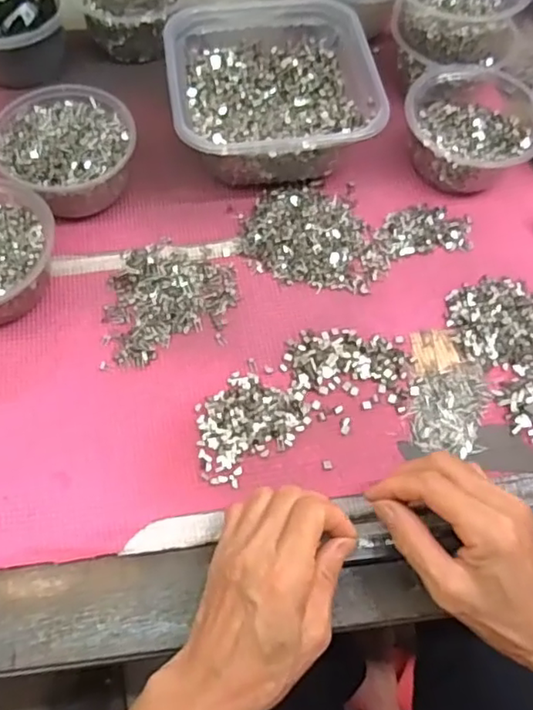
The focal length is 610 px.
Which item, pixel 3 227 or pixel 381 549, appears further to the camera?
pixel 3 227

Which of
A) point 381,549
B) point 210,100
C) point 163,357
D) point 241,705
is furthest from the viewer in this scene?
point 210,100

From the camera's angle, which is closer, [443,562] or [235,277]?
[443,562]

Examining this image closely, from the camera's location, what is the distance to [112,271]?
48.6 centimetres

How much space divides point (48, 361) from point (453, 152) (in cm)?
36.7

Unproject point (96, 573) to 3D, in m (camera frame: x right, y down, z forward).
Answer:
(-0.111, 0.142, 0.400)

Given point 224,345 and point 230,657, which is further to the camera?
point 224,345

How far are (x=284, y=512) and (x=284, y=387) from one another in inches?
4.43

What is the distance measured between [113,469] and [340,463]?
0.16m

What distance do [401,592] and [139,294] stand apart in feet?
0.93

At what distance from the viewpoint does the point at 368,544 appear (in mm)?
388

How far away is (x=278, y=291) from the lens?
1.596 ft

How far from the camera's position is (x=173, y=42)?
1.639ft

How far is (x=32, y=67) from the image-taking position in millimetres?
568

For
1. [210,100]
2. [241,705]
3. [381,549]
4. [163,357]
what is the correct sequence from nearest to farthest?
[241,705] < [381,549] < [163,357] < [210,100]

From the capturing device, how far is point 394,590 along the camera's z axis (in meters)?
0.41

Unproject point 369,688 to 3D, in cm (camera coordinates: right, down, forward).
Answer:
(14.5, 46.7, 88.1)

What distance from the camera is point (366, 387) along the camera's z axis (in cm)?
45.2

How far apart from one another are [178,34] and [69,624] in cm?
46.5

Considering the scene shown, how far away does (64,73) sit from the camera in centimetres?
58.4

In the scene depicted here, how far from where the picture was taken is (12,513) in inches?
15.91

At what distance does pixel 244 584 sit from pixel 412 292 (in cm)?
27.0

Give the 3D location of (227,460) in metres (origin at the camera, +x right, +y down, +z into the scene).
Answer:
(-0.027, 0.073, 0.425)
